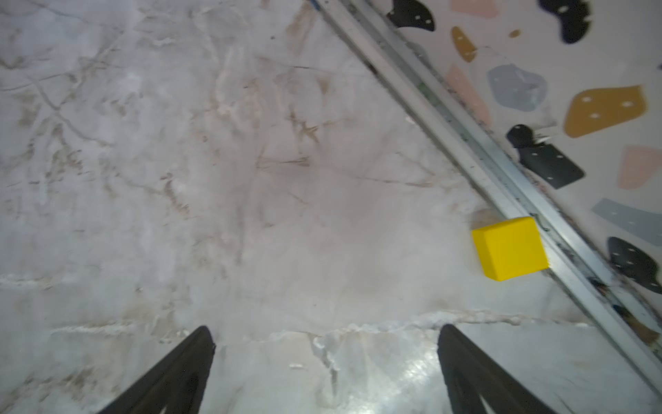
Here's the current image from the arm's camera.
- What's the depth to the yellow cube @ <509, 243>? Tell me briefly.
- It's 13.7cm away.
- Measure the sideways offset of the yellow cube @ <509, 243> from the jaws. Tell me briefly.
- Just about 11.0cm right.
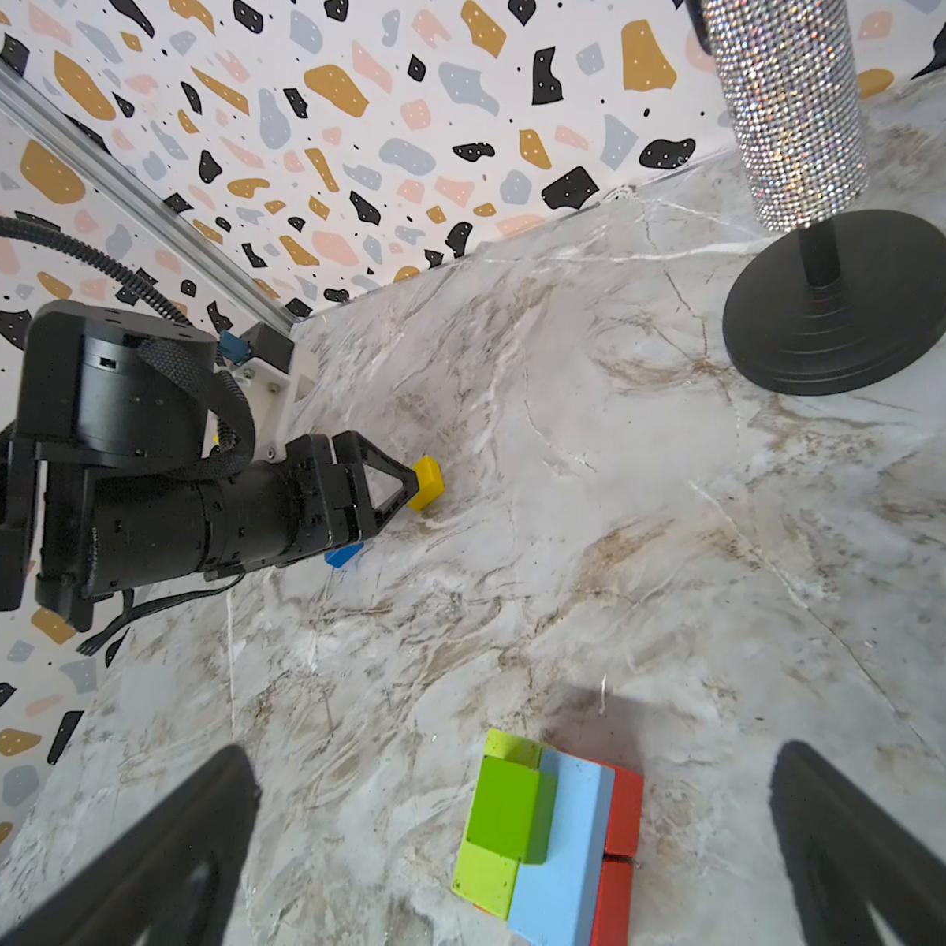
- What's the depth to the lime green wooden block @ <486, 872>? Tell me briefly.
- It's 21.6cm away.
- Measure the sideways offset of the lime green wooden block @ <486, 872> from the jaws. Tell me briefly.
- Just about 0.9cm left.
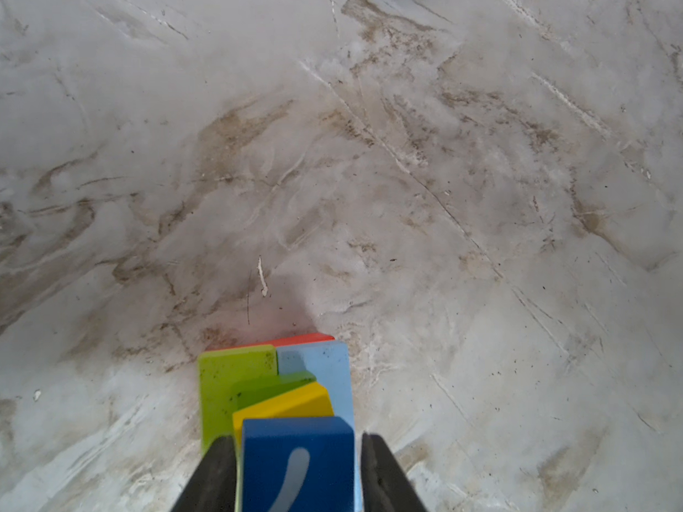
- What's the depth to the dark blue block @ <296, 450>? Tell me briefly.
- It's 9.8cm away.
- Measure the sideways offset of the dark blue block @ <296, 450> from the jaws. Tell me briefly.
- Just about 0.1cm left.
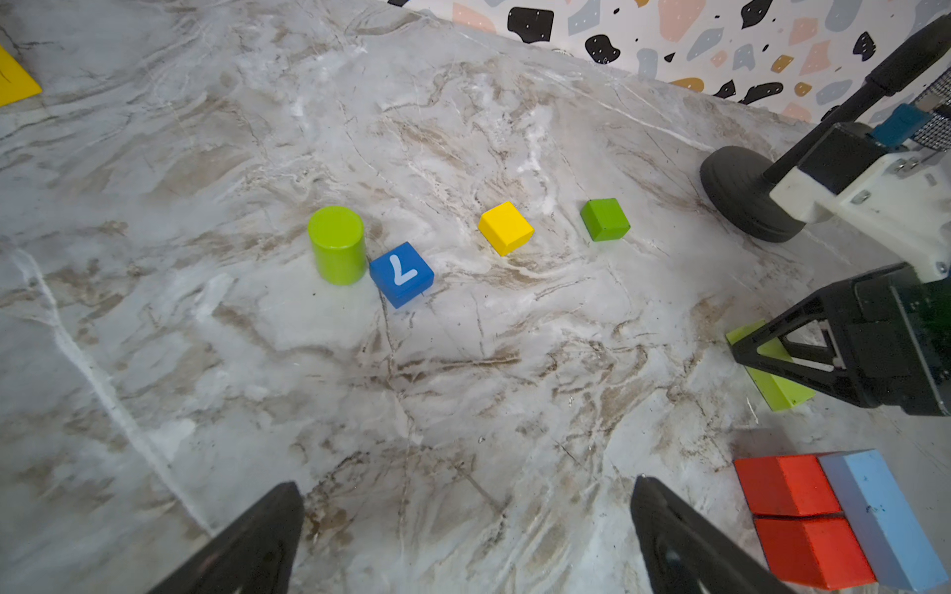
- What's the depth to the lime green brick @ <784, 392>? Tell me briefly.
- It's 24.4cm away.
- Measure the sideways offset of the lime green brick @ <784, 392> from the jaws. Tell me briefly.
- Just about 23.1cm right.
